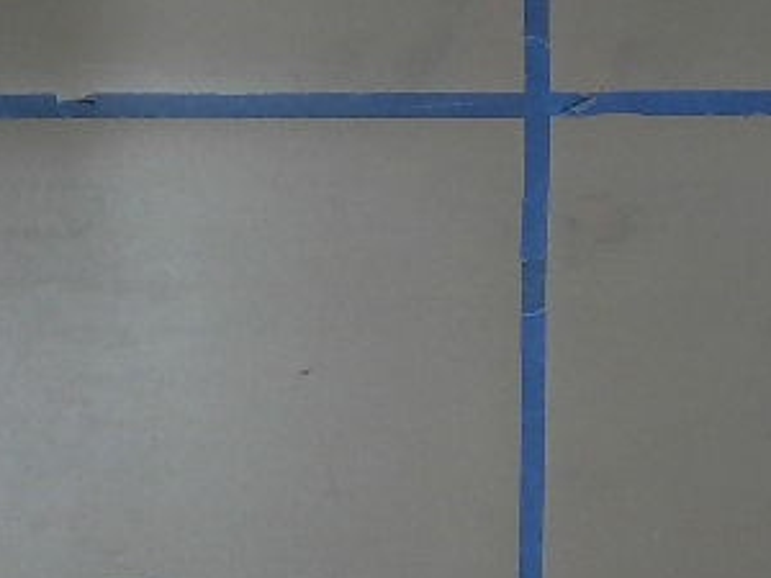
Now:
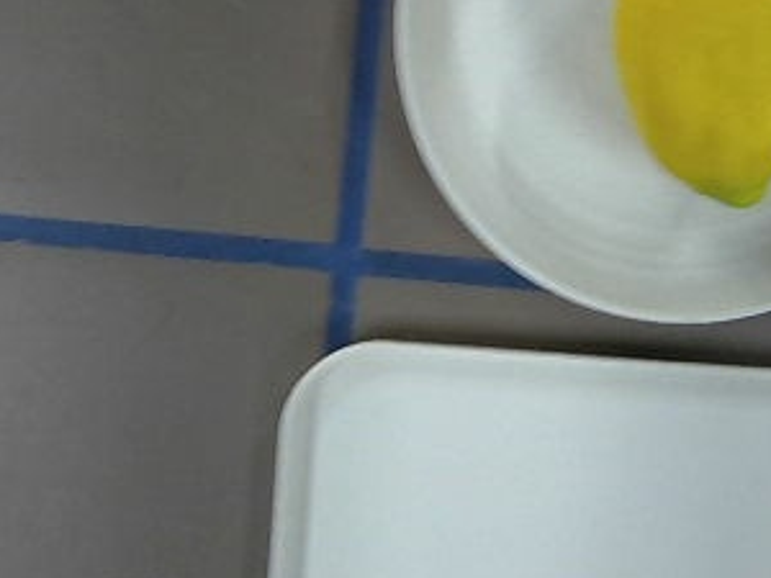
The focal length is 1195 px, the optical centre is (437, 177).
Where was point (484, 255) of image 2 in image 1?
out of view
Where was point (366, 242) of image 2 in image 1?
out of view
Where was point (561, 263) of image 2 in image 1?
out of view
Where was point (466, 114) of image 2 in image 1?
out of view
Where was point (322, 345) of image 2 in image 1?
out of view
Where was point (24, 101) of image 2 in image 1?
out of view
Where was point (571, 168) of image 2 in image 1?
out of view
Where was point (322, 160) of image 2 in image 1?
out of view
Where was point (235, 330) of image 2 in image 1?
out of view
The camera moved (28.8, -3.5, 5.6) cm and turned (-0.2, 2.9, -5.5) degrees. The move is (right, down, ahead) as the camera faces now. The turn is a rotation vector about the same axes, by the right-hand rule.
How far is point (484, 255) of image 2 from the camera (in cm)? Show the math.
Same point in image 1: out of view, so can't triangulate
Estimated depth ≈ 42.7 cm
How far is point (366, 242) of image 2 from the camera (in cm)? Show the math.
Same point in image 1: out of view, so can't triangulate
Estimated depth ≈ 42.5 cm
